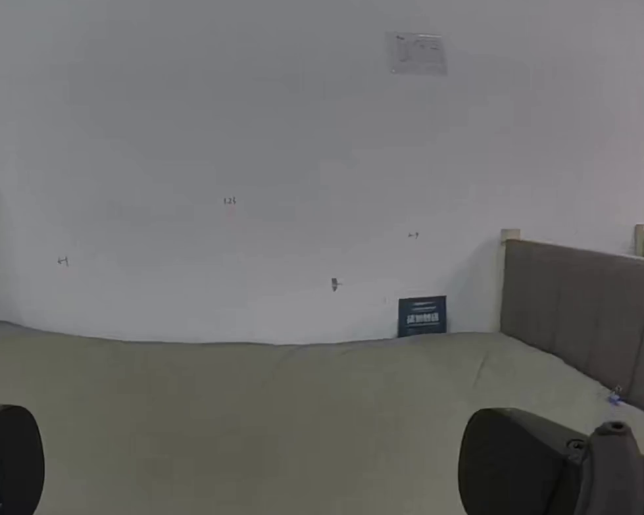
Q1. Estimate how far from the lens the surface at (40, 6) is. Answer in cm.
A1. Maybe 97.0 cm.

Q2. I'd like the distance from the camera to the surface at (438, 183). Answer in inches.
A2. 48.8 in from the camera.

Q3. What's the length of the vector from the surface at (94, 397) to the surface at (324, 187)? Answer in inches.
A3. ~35.6 in

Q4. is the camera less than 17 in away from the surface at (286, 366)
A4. nope

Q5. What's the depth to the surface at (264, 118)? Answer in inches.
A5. About 45.2 in.

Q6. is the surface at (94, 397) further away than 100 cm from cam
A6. nope

